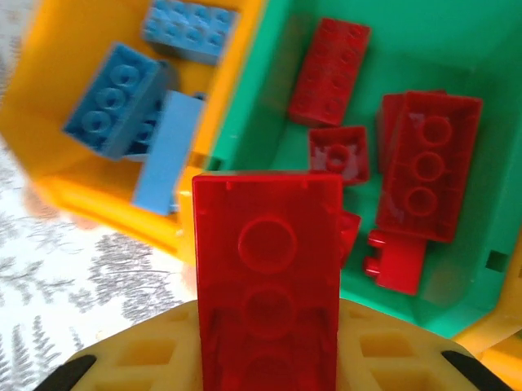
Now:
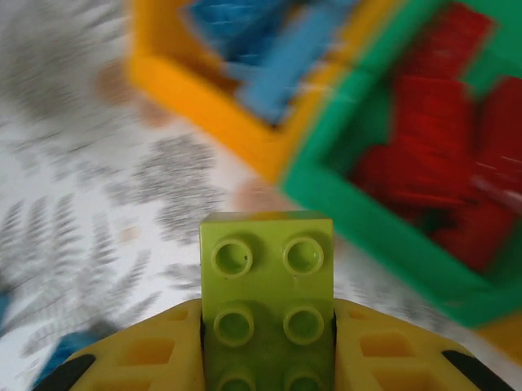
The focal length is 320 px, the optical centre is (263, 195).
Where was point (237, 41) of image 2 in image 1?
[122, 139]
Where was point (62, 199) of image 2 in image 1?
[34, 321]
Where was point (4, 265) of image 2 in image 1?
out of view
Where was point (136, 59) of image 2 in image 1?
[40, 188]
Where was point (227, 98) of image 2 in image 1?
[129, 204]
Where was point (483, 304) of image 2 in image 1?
hidden
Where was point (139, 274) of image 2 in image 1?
hidden
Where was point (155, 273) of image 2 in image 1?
hidden
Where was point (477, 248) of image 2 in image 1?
[402, 276]
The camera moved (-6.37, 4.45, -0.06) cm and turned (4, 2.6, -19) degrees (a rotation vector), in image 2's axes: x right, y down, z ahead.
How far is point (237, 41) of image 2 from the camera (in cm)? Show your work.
Match in image 1: (122, 139)
Lens distortion: small
Without the rotation = (122, 139) rotated by (-4, -2.6, 19) degrees = (129, 115)
Shift in x = 129 - 237 = -108 px
Pixels from centre = 129 - 263 = -134 px
Depth = (focal length * move right - pixels from centre * move ahead) / shift = (320 * (-6.37) - (-134) * (-0.06)) / (-108) = (-2038.4 - 8.04) / (-108) = -2046.44 / (-108) = 18.9 cm
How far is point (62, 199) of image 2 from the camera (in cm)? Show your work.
Match in image 1: (34, 321)
Lens distortion: small
Without the rotation = (34, 321) rotated by (-4, -2.6, 19) degrees = (-29, 262)
Shift in x = -29 - 62 = -91 px
Pixels from centre = -29 - 263 = -292 px
Depth = (focal length * move right - pixels from centre * move ahead) / shift = (320 * (-6.37) - (-292) * (-0.06)) / (-91) = (-2038.4 - 17.52) / (-91) = -2055.92 / (-91) = 22.6 cm
